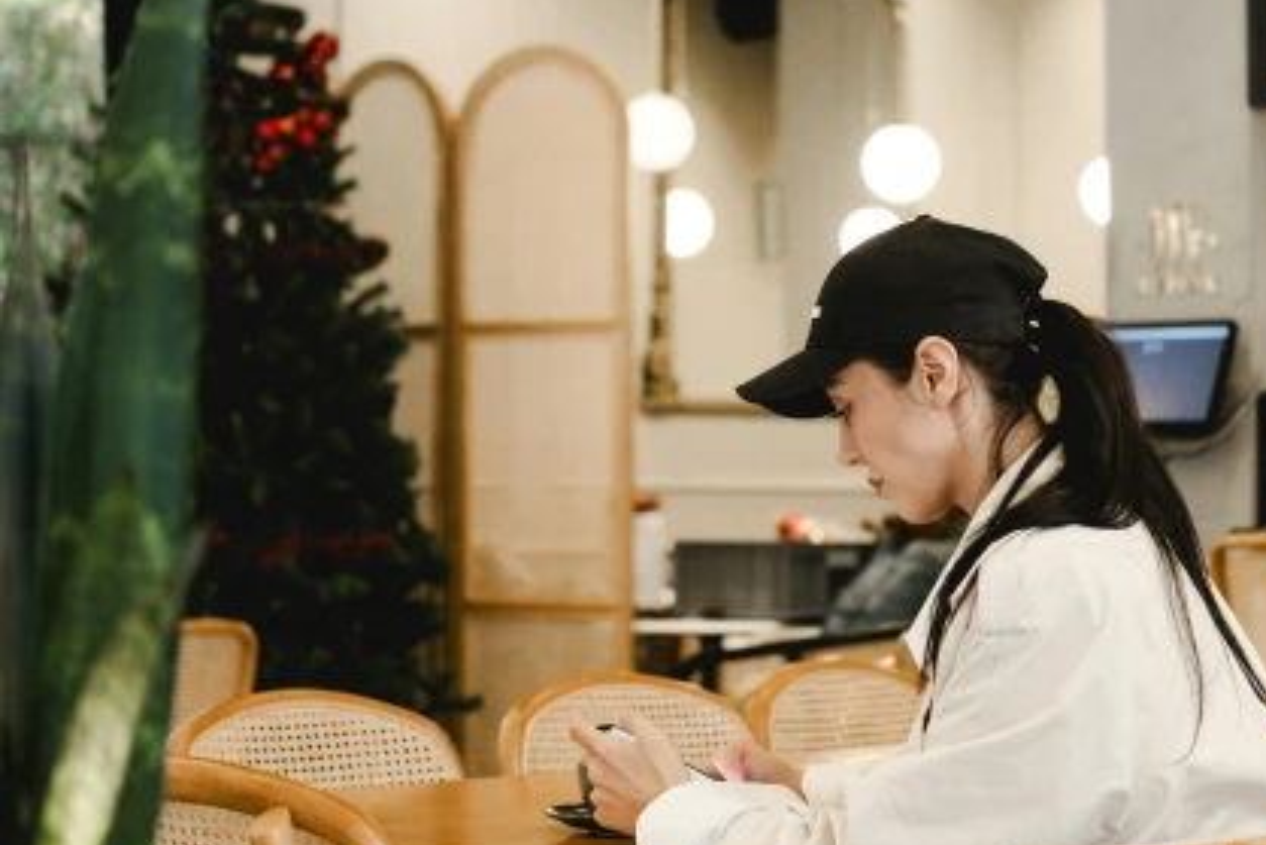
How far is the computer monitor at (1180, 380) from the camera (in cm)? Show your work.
Opposite edges: (1107, 333), (1237, 333)
Actual span ≈ 30.4 cm
Span in the image = 1237 - 1107 = 130 px
Focal length ≈ 2950 px
Distance = focal length · actual span / span in the image = 2950 · 30.4 / 130 = 689.8 cm
